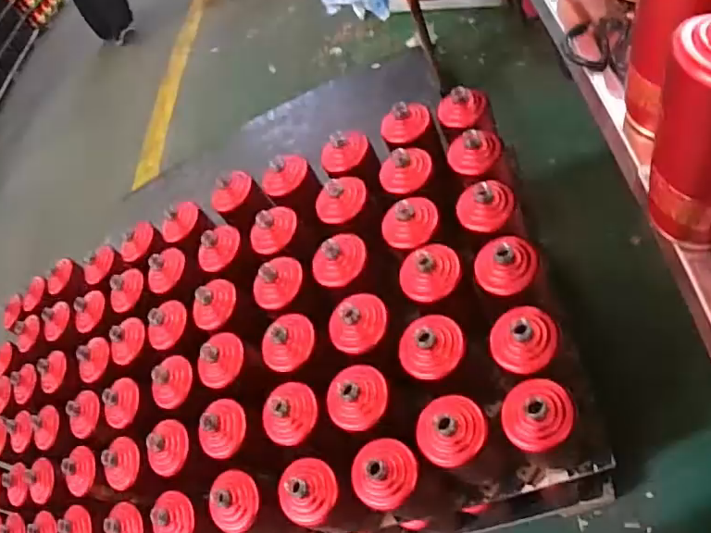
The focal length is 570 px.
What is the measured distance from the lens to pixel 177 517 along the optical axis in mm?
673

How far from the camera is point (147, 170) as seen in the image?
1891 mm

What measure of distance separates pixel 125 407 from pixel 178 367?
11.5 cm

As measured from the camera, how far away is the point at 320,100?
5.212ft

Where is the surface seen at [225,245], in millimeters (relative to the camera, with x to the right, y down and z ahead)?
(-206, -35, 882)

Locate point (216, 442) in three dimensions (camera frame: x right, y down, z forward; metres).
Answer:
(-0.191, 0.216, 0.705)

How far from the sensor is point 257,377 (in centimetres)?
134.1

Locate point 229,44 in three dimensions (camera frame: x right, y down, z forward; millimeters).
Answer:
(-550, -852, 2102)

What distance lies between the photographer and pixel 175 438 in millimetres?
730

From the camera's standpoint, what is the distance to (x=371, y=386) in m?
0.66

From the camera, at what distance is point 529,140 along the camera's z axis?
5.164 feet

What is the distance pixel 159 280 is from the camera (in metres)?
0.90

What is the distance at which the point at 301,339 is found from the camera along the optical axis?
2.402 ft
